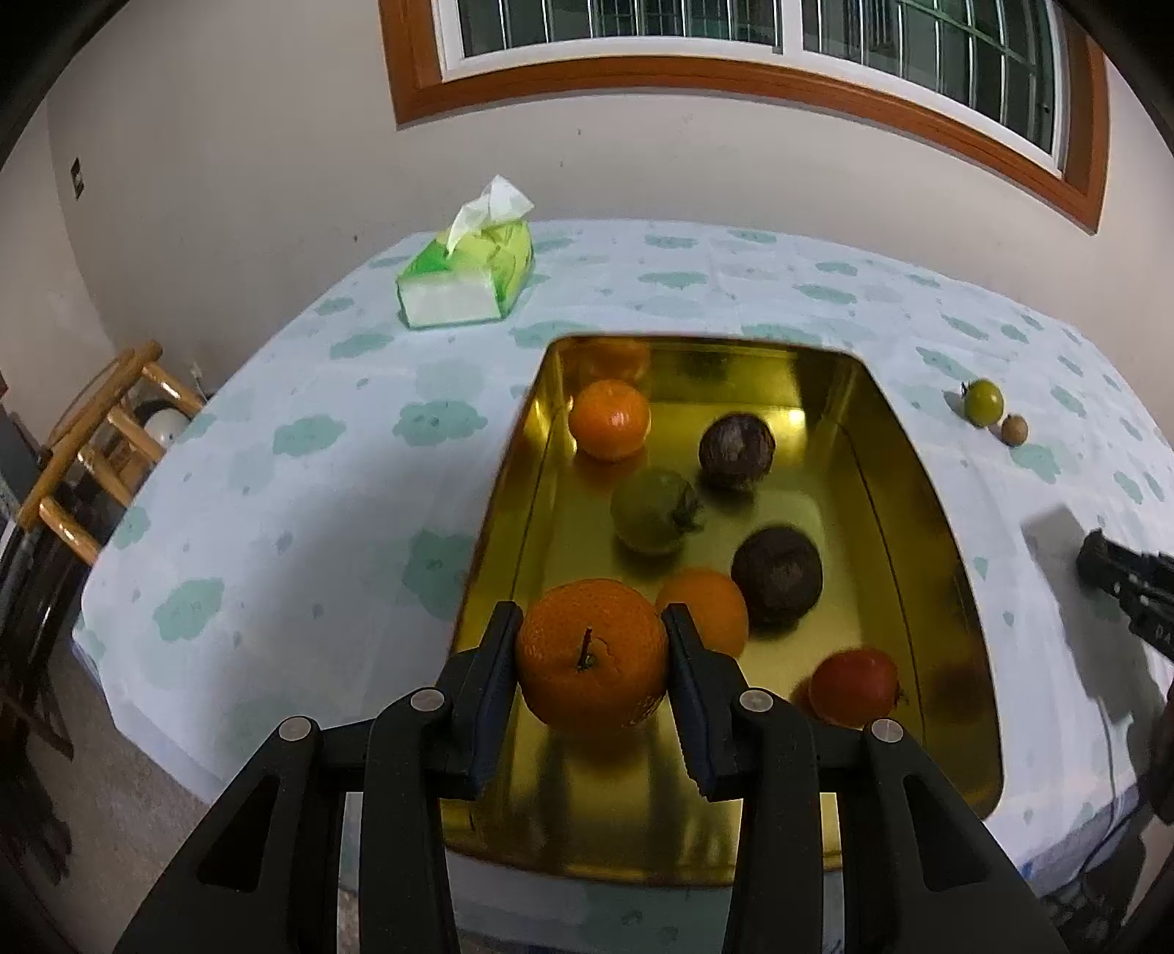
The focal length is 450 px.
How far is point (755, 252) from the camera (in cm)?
45.3
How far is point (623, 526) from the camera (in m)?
0.184
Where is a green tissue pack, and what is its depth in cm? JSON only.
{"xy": [470, 273], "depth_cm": 32.5}
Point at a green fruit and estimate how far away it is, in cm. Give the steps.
Position in the image: (654, 505)
Edges: (622, 541), (686, 480)
Span in pixels = sqrt((686 - 622)**2 + (541 - 480)**2) = 88 px
Real span ~ 3.7 cm
Distance from the camera = focal length * real span / span in pixels = 450 * 3.7 / 88 = 18.9 cm
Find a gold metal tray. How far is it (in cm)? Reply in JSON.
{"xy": [564, 806], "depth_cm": 12.9}
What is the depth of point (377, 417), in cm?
28.0
